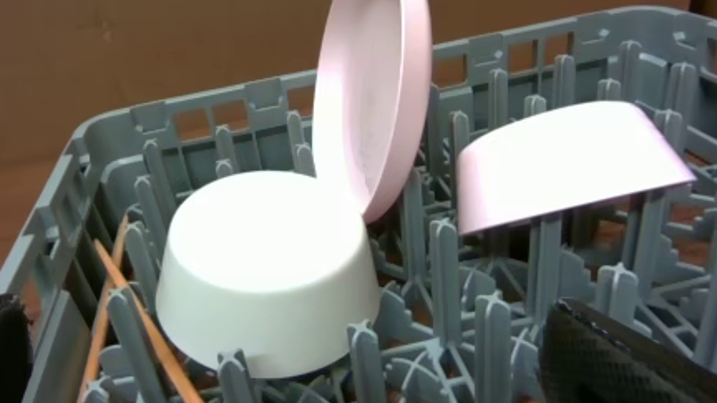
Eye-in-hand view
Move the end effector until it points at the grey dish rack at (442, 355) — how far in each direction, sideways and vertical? Right by 82 mm, down by 154 mm.
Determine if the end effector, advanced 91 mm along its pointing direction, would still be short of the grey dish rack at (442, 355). Yes.
